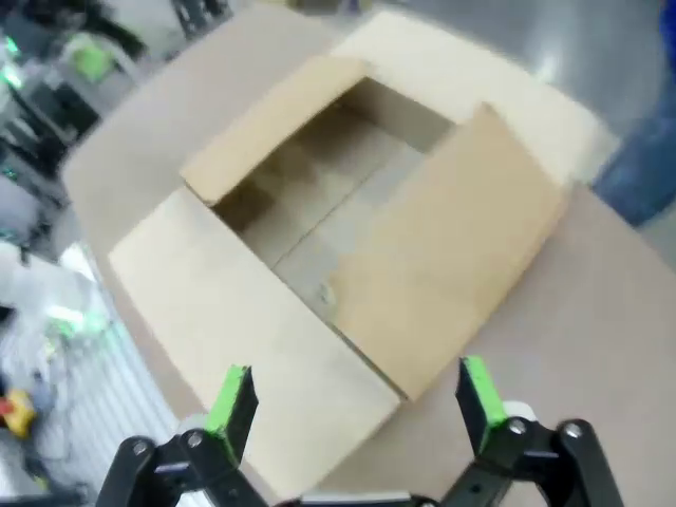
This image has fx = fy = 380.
The range from the camera to point (44, 327) is 22 inches.
Point (538, 56) lies at roughly 64 inches from the camera.
Seen from the camera, of point (569, 371) and point (203, 114) the further one is point (203, 114).
